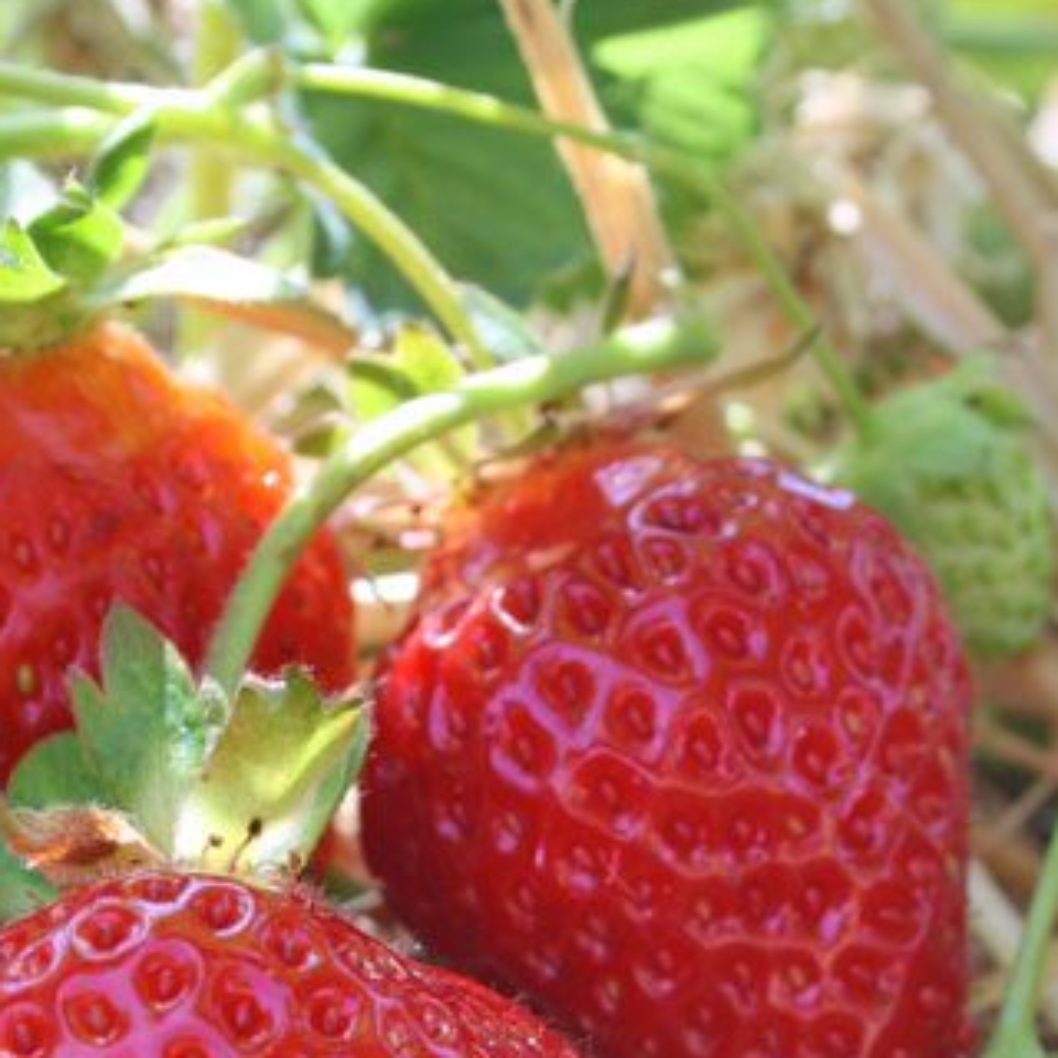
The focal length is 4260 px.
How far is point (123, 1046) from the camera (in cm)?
19.1
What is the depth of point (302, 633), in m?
0.231
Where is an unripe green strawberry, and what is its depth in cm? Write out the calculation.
Position in the image: (963, 500)
Edges: (917, 388), (1026, 646)
Size in pixels = √((1026 - 917)² + (646 - 388)²) = 280 px
Actual size ≈ 1.7 cm
Depth = focal length · actual size / size in pixels = 4260 · 1.7 / 280 = 25.9 cm
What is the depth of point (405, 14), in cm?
26.8
